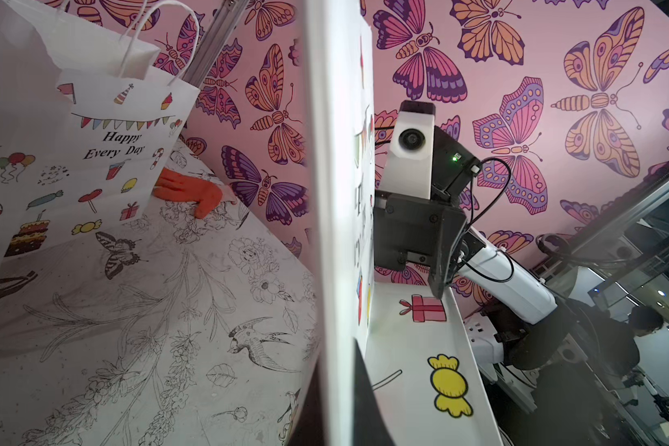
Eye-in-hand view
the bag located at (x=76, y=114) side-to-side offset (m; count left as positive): 0.282
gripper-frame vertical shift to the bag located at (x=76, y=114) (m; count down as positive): -0.030
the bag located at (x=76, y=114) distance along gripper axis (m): 0.235
